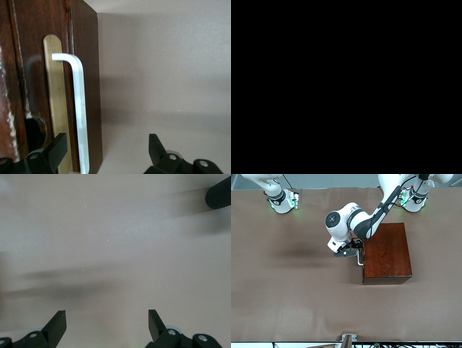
### What's the hand-relative offset to the light-wood strip located at [56, 105]? In centimetres, please. Round it. Reply in plain English.
6 cm to the left, 4 cm up and 0 cm back, gripper frame.

### How far should the hand move laterally to line up with the handle located at [80, 112]? In centimetres, please. Round it. Reply in plain English.
Roughly 3 cm to the left.

### Find the gripper-frame vertical offset from the pointing axis to the handle located at [80, 112]. In centimetres, please. Round it. Reply in plain English.
4 cm up in the tool frame.

### what depth is the handle located at [80, 112] at
In centimetres, please. Round it. Reply in plain English.
It's about 16 cm away.

